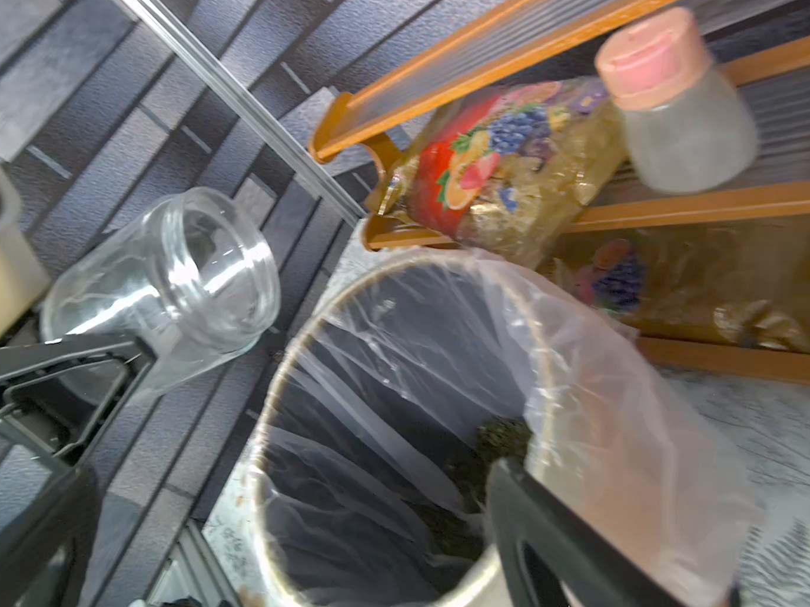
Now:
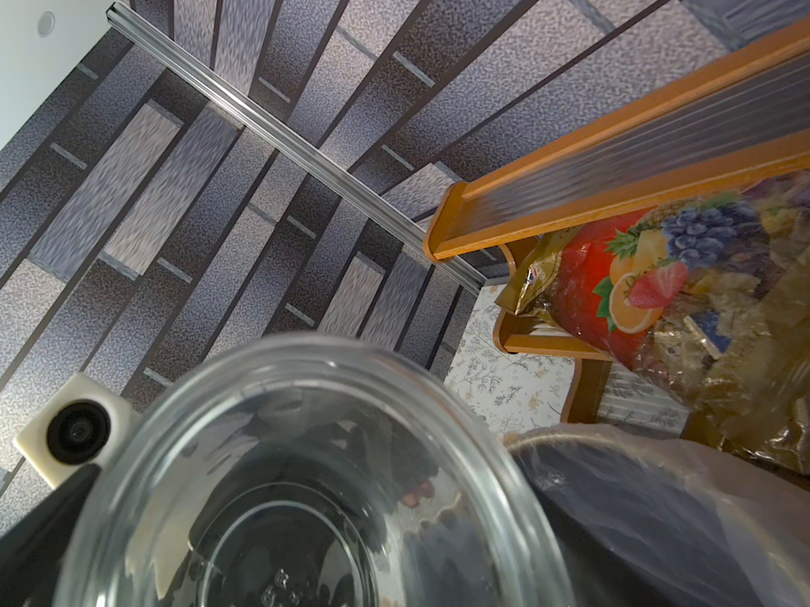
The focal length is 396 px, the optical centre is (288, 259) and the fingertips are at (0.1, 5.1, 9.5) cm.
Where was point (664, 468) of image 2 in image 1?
[457, 263]
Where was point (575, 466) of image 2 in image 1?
[404, 292]
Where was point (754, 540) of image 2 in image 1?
[498, 284]
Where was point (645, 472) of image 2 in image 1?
[447, 276]
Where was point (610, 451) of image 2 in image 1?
[426, 266]
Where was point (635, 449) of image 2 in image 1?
[442, 257]
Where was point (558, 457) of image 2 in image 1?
[393, 285]
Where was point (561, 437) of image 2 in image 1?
[397, 265]
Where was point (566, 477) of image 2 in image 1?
[396, 302]
